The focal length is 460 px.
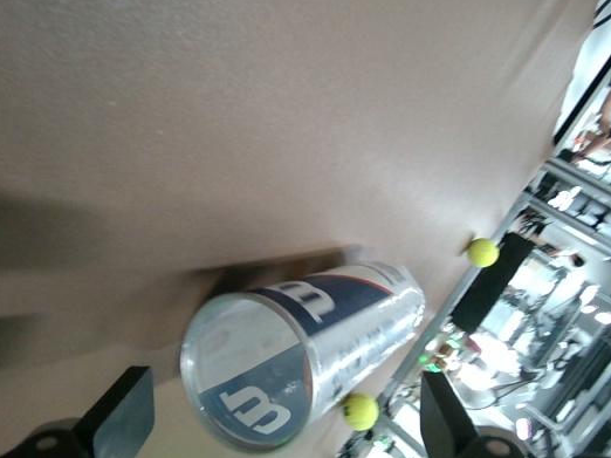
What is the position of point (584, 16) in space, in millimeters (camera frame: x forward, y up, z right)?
(591, 284, 375)

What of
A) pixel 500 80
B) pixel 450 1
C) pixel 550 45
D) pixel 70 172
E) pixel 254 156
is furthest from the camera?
pixel 550 45

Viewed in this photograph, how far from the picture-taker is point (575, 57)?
73.2 cm

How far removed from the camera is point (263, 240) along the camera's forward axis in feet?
0.779

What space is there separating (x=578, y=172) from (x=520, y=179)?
31.7cm

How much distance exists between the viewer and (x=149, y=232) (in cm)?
16.5

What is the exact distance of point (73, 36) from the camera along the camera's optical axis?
105mm

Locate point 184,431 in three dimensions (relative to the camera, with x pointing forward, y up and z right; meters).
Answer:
(0.300, -0.133, -0.079)

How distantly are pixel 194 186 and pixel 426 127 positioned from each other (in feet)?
0.730

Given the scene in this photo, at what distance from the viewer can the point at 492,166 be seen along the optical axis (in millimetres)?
675

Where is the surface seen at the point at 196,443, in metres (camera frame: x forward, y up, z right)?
(0.332, -0.156, -0.079)

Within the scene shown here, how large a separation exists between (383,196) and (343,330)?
5.88 inches

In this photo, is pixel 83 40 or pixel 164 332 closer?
pixel 83 40

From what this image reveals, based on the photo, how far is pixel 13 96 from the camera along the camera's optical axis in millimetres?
103

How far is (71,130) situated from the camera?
0.389 ft

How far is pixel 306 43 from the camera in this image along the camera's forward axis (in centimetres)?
17.2

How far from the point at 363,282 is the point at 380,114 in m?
0.100

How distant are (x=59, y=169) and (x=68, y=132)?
11mm

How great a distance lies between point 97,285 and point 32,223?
0.132 ft

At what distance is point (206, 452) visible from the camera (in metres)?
0.363

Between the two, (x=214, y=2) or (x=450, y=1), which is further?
(x=450, y=1)

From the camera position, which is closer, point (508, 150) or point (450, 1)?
point (450, 1)

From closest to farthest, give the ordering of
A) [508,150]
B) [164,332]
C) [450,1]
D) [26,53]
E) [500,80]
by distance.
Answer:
[26,53]
[164,332]
[450,1]
[500,80]
[508,150]
